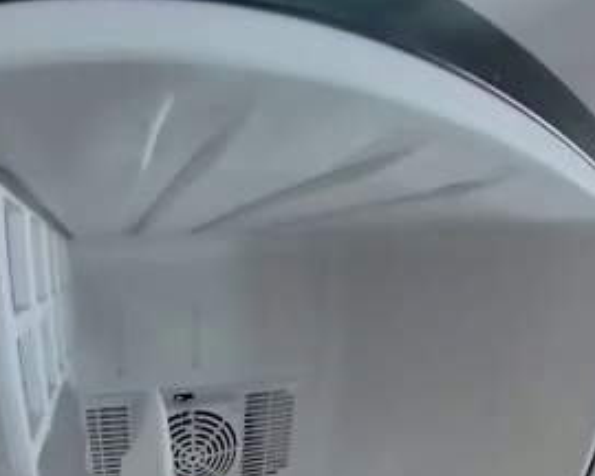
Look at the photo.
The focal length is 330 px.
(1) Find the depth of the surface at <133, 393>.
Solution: around 20.5 centimetres
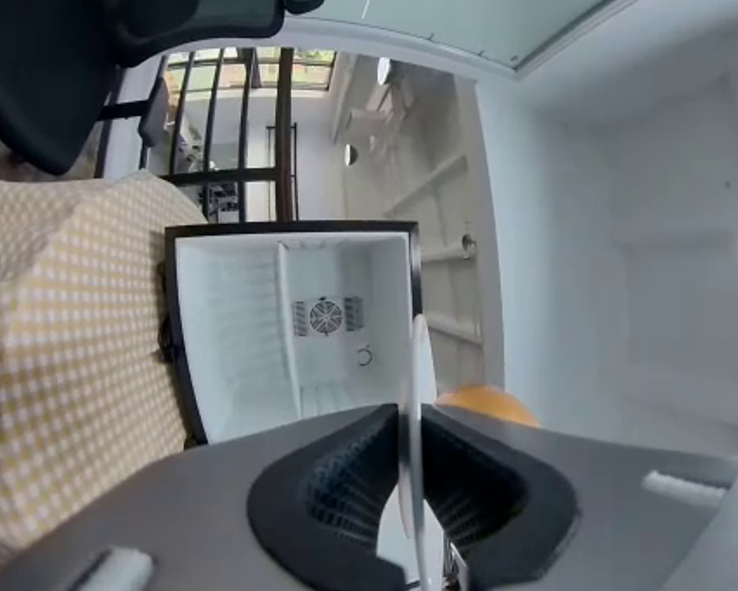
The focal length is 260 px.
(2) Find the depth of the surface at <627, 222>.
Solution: around 156.7 centimetres
